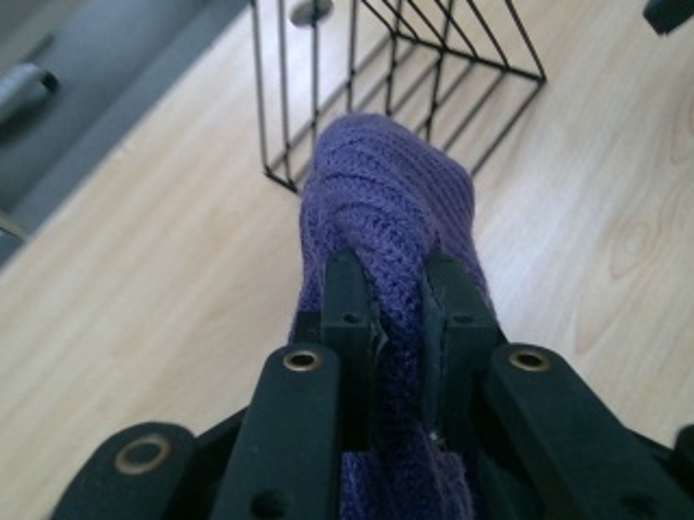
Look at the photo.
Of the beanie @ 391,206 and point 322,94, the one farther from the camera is point 322,94.
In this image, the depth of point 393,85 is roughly 17 inches.
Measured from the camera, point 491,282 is 13 inches away.
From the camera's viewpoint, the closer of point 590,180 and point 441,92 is point 590,180.
